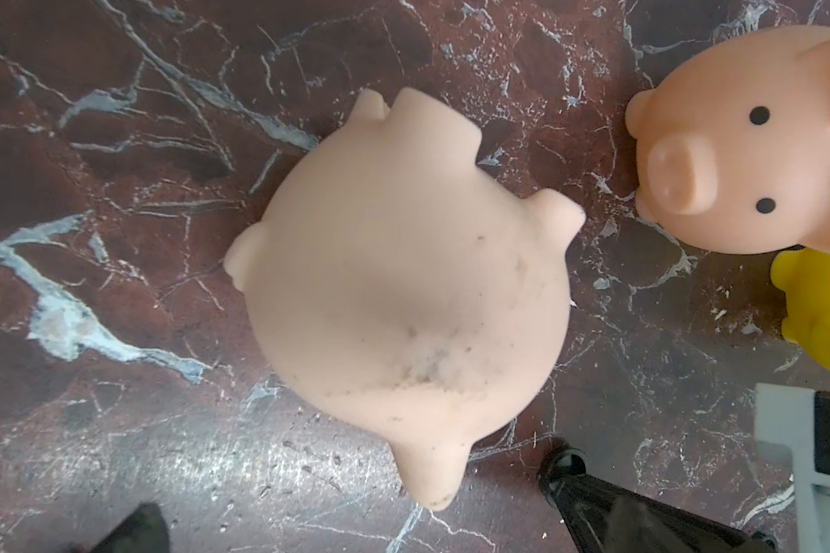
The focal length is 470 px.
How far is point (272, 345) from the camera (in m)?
0.141
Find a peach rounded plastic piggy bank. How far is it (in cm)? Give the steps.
Position in the image: (398, 271)
Opposite edges: (315, 405), (494, 181)
Size in pixels = √((494 - 315)² + (405 - 181)²) = 287 px
Real size ≈ 8.2 cm
Distance from the camera = focal length × real size / size in pixels = 470 × 8.2 / 287 = 13.4 cm
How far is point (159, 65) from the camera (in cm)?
18.2
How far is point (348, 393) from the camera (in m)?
0.132
